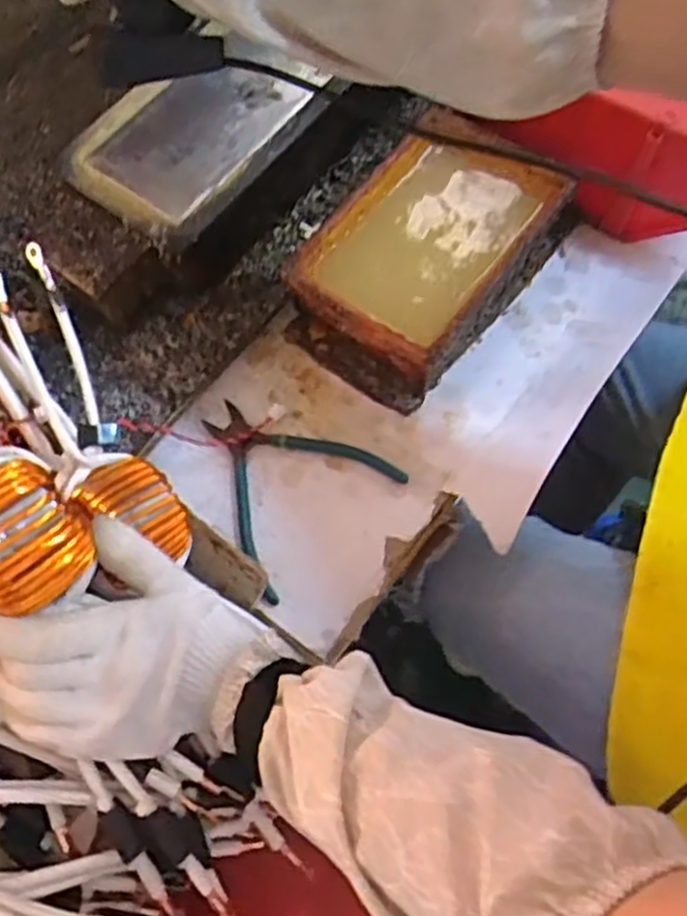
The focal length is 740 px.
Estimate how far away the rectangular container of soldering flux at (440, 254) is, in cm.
57.2
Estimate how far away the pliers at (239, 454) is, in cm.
53.5
